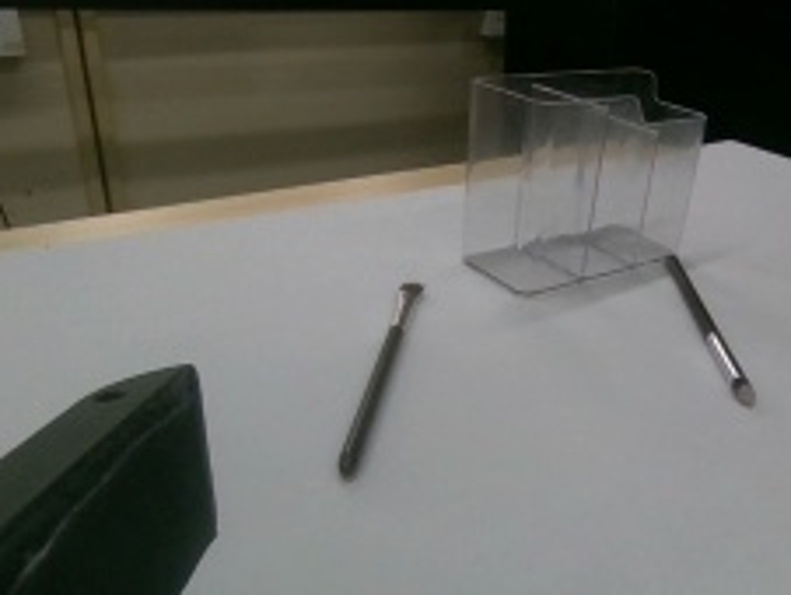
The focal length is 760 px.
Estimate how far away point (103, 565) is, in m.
0.068
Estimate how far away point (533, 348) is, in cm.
35.0
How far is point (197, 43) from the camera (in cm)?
141.0
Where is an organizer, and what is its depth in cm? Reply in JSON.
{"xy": [586, 152], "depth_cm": 37.4}
